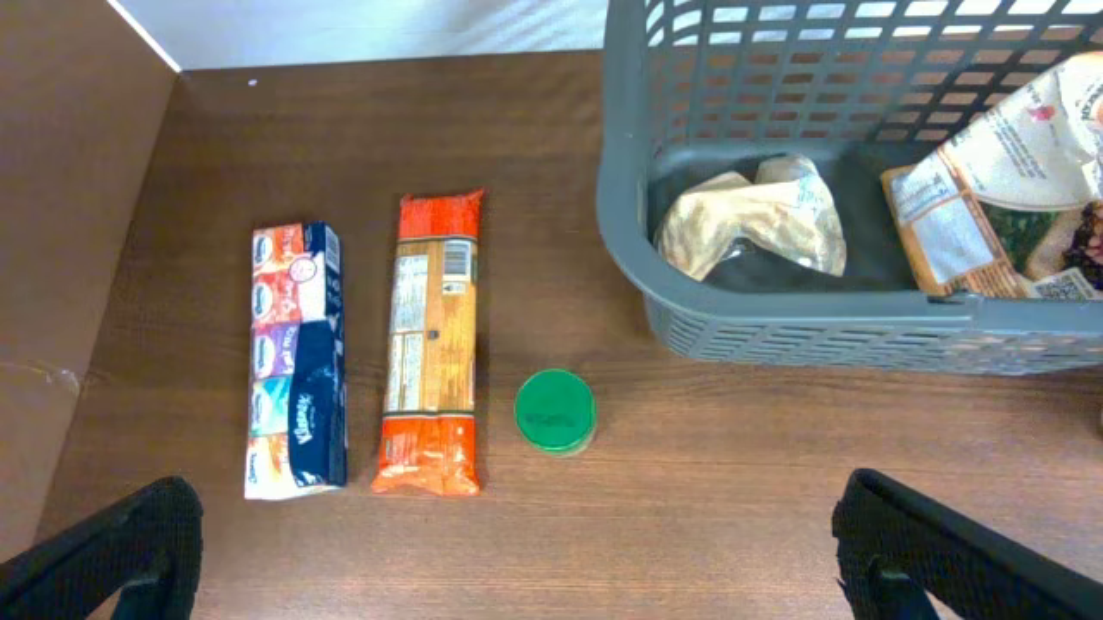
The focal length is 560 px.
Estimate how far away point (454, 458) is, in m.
0.502
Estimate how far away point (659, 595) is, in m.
0.476
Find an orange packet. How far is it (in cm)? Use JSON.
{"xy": [431, 367], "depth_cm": 53.0}
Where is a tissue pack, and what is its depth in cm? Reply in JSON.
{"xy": [297, 355], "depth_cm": 52.1}
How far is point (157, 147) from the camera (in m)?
0.689
